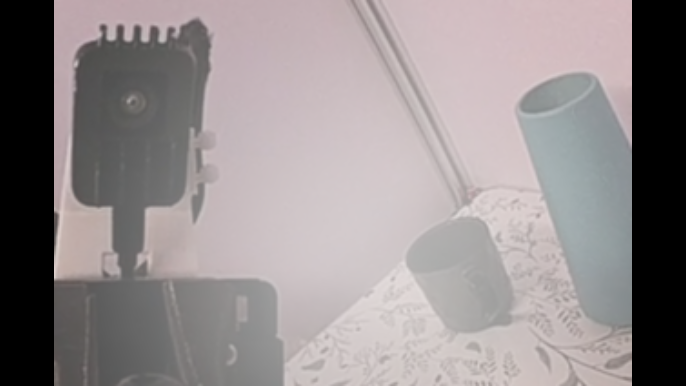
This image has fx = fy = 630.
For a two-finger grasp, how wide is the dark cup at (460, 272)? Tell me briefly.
Best guess: 8.3 centimetres.
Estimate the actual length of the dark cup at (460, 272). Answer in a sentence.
I'd say 11.7 centimetres.
